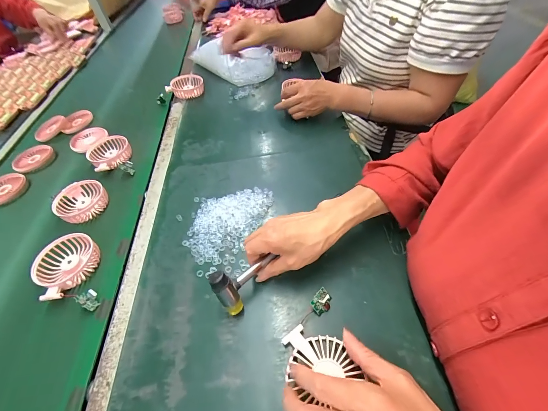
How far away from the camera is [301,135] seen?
591 millimetres

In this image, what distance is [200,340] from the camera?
331 millimetres

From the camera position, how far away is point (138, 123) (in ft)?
2.346

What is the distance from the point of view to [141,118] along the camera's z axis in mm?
723

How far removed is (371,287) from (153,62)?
133.2cm

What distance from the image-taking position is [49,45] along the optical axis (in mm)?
1089

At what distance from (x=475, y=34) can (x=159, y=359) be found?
2.267ft

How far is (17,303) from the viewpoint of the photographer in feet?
1.543

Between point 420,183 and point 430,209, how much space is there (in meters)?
0.048

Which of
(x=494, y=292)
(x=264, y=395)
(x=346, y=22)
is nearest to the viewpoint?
(x=494, y=292)

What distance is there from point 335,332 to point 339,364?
56mm

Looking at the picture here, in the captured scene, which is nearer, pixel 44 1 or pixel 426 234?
pixel 426 234

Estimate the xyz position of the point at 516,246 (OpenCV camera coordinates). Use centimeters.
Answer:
(18.6, 3.1, 20.1)

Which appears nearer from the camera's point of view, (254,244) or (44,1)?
(254,244)

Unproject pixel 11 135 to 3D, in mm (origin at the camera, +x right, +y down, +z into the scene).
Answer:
(-725, -192, 720)

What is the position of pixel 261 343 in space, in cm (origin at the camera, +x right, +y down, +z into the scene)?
(-1.6, 17.1, 32.4)

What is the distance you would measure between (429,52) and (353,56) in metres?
0.173

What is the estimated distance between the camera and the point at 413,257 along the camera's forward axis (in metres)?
0.325

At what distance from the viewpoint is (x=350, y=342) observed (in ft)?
0.886

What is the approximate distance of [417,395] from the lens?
0.218 metres

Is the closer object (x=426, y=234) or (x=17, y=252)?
(x=426, y=234)

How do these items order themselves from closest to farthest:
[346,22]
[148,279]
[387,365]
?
1. [387,365]
2. [148,279]
3. [346,22]

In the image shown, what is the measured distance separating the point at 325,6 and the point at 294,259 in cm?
76.7
